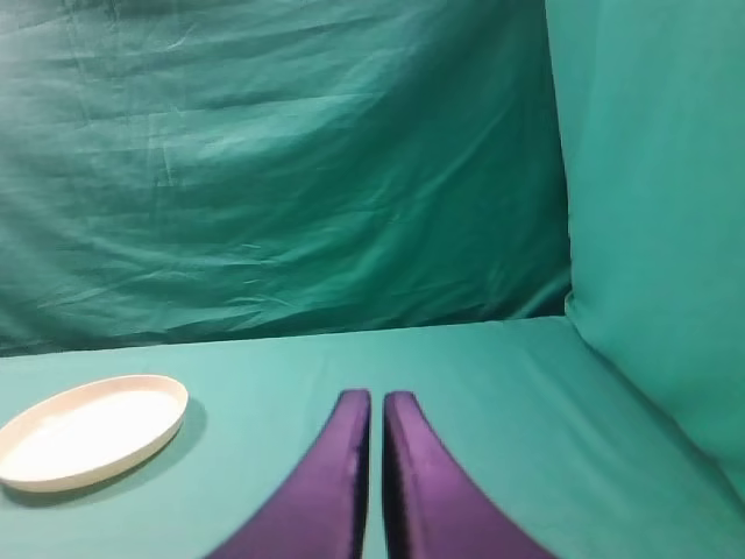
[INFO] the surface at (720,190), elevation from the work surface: 0.22 meters
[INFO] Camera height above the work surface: 0.32 meters
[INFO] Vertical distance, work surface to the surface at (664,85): 0.28 meters
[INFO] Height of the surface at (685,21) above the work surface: 0.33 meters
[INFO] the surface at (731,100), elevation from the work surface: 0.28 meters
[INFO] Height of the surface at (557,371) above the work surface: 0.00 meters
